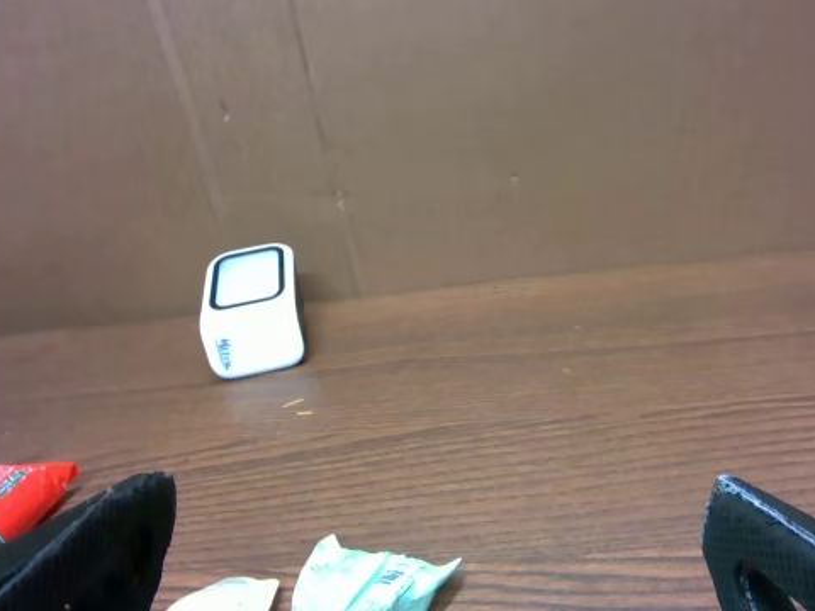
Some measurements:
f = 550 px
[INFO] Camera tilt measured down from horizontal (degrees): 25
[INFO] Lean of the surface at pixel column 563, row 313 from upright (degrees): 90
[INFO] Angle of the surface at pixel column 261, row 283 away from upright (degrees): 69
